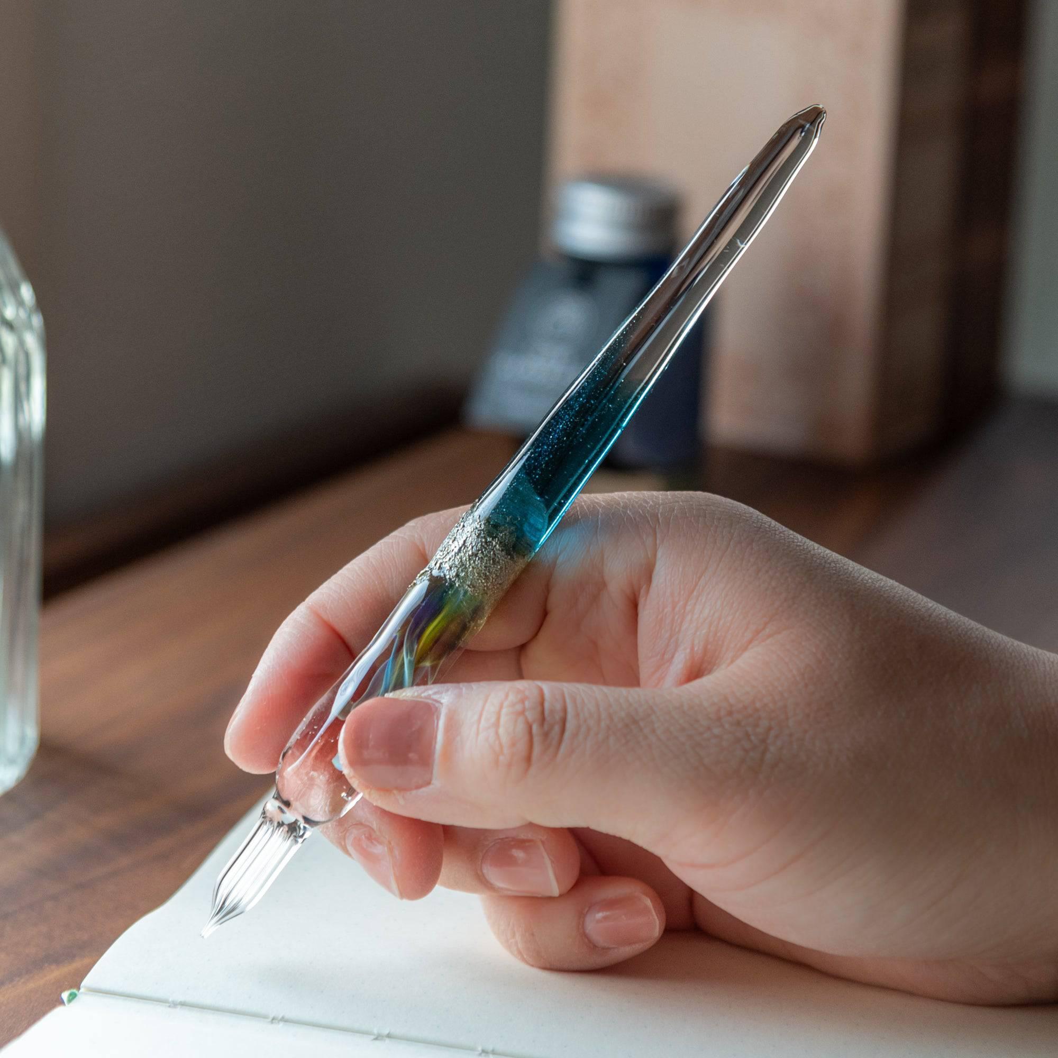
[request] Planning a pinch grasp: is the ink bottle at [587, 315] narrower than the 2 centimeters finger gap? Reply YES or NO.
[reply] NO
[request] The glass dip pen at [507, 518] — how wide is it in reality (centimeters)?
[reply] Roughly 1.0 centimeters.
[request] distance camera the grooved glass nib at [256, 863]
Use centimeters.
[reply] Approximately 31.0 centimeters.
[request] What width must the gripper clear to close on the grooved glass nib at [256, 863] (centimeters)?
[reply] I'd put it at 0.7 centimeters.
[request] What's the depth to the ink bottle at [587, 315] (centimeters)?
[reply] I'd estimate 55.3 centimeters.
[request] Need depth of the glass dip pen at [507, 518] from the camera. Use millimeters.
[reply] I'd estimate 304 millimeters.
